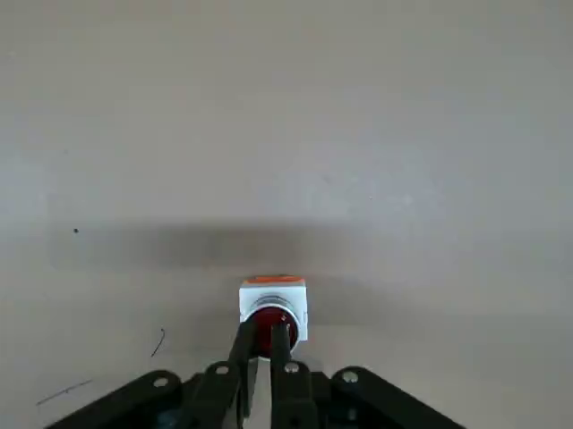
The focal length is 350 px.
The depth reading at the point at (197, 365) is 23.9 centimetres.
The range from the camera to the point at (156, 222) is 24.2 centimetres.
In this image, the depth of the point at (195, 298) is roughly 24.0 centimetres.
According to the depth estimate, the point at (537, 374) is 22.8 centimetres from the camera.
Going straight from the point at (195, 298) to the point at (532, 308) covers 22.7 centimetres.
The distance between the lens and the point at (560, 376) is 22.8 centimetres.
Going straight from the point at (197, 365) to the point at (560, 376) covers 24.2 centimetres.
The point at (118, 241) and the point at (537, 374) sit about 29.8 centimetres from each other.
